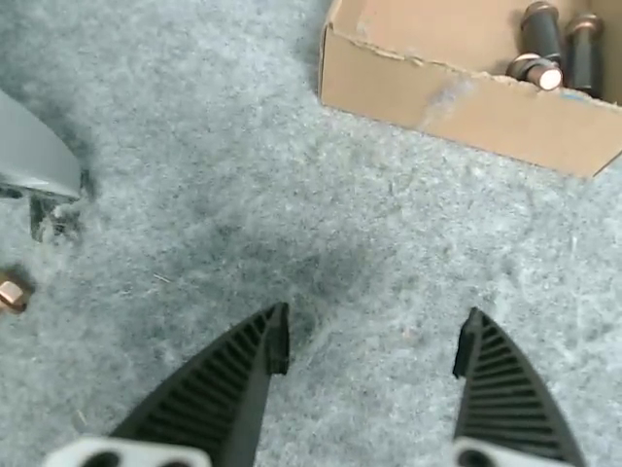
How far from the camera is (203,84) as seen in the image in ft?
0.784

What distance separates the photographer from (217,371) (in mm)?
97

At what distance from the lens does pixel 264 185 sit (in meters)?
0.214

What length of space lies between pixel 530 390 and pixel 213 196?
16.1 centimetres

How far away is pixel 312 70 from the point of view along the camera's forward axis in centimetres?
24.8

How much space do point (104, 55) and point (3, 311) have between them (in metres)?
0.145

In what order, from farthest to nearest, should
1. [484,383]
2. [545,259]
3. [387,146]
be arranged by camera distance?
[387,146] → [545,259] → [484,383]

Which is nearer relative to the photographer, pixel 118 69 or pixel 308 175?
pixel 308 175

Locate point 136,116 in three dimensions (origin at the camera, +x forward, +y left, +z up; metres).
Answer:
(0.227, 0.096, 0.061)

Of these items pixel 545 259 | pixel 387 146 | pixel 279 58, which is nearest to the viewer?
pixel 545 259

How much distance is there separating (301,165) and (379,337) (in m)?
0.092

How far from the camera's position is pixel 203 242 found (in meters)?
0.199

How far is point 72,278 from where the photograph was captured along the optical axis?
7.43 inches

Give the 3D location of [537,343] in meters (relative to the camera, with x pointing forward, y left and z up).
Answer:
(0.189, -0.093, -0.047)

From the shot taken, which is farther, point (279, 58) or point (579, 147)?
point (279, 58)

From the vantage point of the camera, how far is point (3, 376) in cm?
17.1

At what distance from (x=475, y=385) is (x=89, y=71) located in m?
0.245

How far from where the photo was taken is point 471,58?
0.258 meters

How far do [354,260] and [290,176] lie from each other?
5.4 cm

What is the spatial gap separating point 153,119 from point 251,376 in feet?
0.562

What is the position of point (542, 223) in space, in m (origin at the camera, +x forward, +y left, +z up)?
(0.215, -0.108, 0.005)

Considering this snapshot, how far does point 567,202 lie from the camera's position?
8.70 inches
